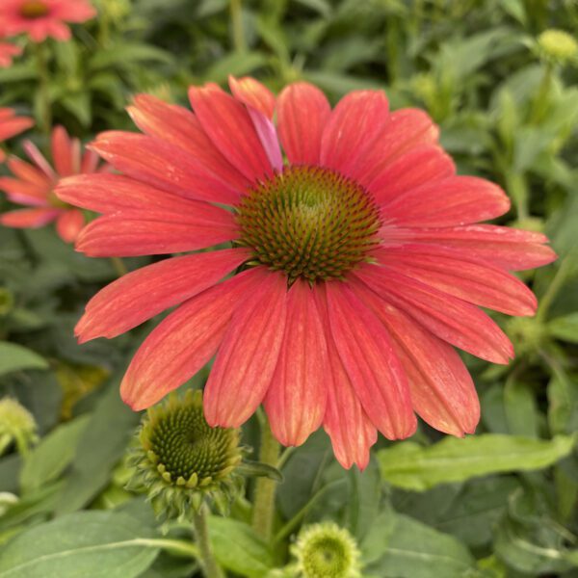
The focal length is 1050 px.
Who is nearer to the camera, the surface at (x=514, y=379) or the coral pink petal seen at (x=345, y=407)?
coral pink petal seen at (x=345, y=407)

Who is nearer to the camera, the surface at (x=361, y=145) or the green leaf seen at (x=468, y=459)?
surface at (x=361, y=145)

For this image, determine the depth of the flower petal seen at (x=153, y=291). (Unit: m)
0.195

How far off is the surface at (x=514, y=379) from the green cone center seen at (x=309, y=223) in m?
0.130

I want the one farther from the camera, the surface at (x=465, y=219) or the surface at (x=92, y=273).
surface at (x=92, y=273)

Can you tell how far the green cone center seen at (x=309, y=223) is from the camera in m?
0.219

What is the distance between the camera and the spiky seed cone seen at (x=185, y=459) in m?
0.203

